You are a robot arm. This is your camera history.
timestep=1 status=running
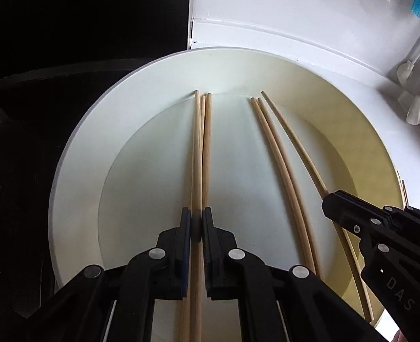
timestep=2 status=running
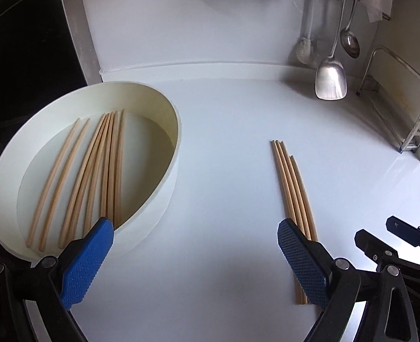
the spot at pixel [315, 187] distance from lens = 26.9 centimeters
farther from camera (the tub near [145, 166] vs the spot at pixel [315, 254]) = the tub near [145, 166]
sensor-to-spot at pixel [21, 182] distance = 23.2 centimeters
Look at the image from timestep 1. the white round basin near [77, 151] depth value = 12.4 centimeters
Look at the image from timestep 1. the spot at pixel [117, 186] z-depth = 16.6 centimeters
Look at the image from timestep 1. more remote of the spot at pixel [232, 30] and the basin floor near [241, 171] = the spot at pixel [232, 30]
